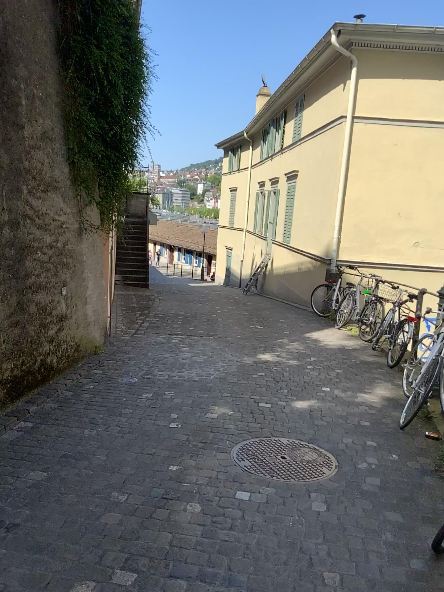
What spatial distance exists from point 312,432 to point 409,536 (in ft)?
4.51

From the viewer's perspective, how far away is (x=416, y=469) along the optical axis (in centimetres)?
321

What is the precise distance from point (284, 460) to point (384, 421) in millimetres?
1240

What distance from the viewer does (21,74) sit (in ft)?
13.8

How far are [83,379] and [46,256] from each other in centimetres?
124

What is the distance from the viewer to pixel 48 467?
2990 mm

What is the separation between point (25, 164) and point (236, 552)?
139 inches

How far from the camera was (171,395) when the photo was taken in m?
4.50

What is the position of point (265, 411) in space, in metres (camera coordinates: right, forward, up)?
(0.37, 4.23, -1.01)

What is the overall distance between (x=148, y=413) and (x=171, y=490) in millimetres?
1267

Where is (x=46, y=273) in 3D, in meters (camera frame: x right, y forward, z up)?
(-1.68, 4.68, 0.20)

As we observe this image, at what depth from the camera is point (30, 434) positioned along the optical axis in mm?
3455

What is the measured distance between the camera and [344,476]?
121 inches

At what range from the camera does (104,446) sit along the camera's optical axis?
332 centimetres

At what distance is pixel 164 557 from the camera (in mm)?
2172

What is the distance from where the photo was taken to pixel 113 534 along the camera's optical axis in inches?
91.8

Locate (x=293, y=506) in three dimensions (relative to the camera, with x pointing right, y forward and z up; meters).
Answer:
(0.39, 2.68, -1.16)

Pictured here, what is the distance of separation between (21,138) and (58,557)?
10.8 ft
